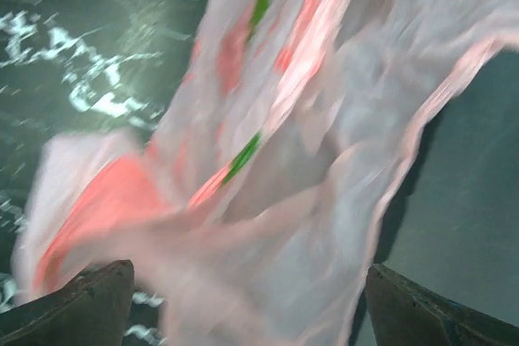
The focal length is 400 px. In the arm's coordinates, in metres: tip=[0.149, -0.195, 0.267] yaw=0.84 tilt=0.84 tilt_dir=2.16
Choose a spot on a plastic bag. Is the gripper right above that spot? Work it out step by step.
Plastic bag: pixel (135, 203)
Spot straight below the gripper: (182, 222)
Offset right in the image ~ -0.044 m
Offset up in the image ~ 0.020 m
Image right, in the arm's axes = (cos(yaw), sin(yaw)) = (cos(0.84), sin(0.84)) = (0.667, 0.745)
Image up, in the arm's axes = (-sin(yaw), cos(yaw)) = (-0.745, 0.667)
Move = offset right * image right + offset up * image up = -0.044 * (0.667, 0.745) + 0.020 * (-0.745, 0.667) = (-0.044, -0.019) m
New position = tip + move = (0.149, -0.195) + (-0.044, -0.019) = (0.105, -0.214) m
Distance to move = sqrt((-0.044)**2 + (-0.019)**2) = 0.048 m
Lined up (within 0.02 m)? 0.048 >= 0.02, so no
